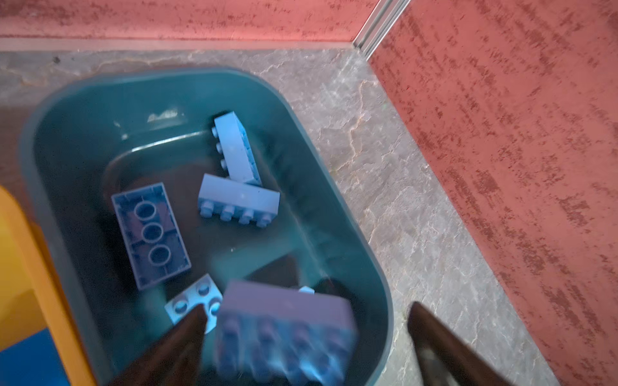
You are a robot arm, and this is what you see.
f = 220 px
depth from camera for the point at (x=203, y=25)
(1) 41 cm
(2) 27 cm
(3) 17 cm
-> (2) 27 cm
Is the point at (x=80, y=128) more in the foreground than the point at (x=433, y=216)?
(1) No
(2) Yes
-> (2) Yes
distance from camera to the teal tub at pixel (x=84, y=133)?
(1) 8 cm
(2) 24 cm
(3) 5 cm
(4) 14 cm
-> (4) 14 cm
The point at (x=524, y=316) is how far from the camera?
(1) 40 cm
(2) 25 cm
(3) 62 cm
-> (1) 40 cm
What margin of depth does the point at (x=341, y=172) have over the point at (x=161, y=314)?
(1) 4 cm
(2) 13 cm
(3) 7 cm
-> (2) 13 cm
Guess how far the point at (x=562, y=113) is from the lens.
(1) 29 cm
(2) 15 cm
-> (1) 29 cm
